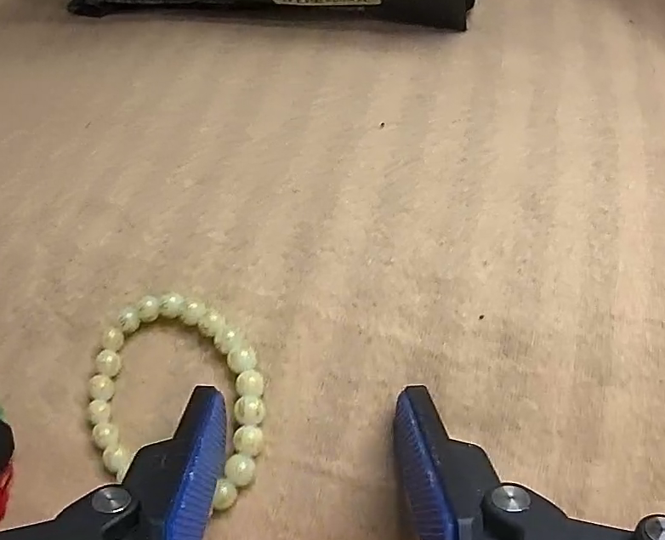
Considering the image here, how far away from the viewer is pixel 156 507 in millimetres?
76

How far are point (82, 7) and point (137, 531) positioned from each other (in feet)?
0.933

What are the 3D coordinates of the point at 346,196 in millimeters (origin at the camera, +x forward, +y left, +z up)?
(157, -4, 22)

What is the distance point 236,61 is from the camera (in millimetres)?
198

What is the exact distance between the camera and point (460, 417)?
121 millimetres

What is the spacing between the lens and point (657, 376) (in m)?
0.116

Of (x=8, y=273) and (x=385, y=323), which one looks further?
(x=8, y=273)

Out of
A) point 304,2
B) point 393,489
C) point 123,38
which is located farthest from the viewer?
point 123,38

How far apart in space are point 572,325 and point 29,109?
24.1 centimetres

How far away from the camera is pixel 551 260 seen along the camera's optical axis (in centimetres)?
13.6

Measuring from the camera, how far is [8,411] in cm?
13.9

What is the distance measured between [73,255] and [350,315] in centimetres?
9.8

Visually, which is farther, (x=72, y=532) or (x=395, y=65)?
(x=395, y=65)

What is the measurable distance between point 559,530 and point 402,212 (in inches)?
4.00

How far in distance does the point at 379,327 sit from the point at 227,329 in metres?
0.041

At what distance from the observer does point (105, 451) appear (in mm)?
127

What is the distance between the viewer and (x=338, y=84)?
0.181 m

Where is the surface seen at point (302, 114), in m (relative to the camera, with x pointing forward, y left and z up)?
(0.176, 0.010, 0.054)

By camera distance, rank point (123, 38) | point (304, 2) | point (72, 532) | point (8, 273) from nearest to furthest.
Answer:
point (72, 532)
point (8, 273)
point (304, 2)
point (123, 38)

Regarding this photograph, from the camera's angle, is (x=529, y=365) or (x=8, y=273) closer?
(x=529, y=365)

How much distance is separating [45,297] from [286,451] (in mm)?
98

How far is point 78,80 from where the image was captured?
0.213 meters

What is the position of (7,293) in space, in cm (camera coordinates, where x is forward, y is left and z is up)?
(16.1, 11.6, -0.9)
